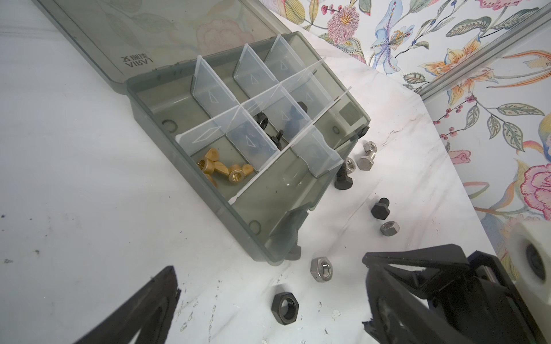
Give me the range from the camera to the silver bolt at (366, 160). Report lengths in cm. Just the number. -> 34.4
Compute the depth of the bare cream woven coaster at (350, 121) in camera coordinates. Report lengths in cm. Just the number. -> not in frame
